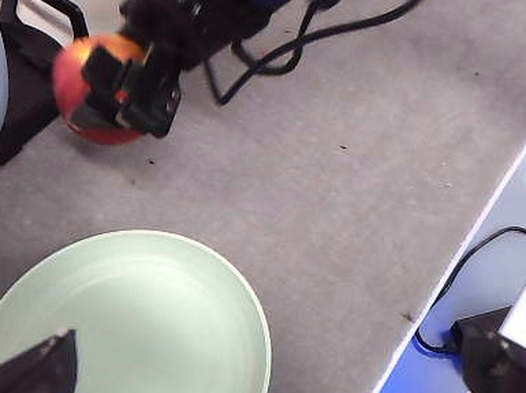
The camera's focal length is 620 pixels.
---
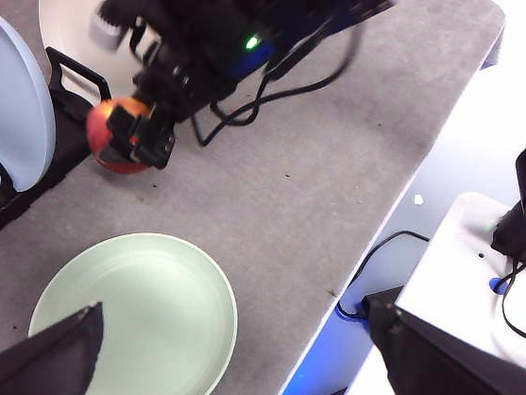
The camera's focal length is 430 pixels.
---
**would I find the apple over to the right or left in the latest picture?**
left

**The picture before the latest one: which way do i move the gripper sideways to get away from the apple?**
right

